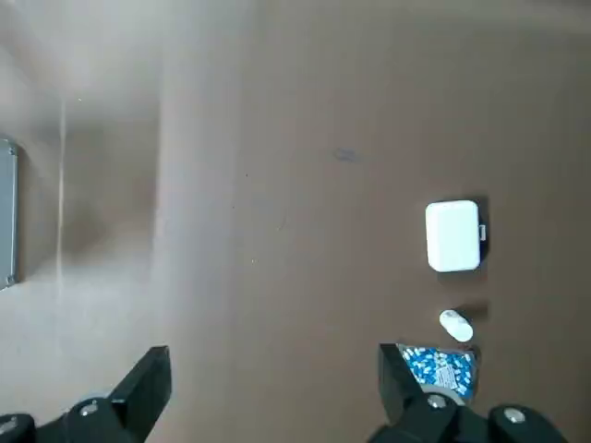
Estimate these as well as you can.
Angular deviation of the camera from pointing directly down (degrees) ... 6°
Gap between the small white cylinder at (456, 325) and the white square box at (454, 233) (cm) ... 7 cm
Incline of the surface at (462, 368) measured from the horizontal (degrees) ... 5°
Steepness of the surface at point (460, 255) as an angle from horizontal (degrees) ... 1°
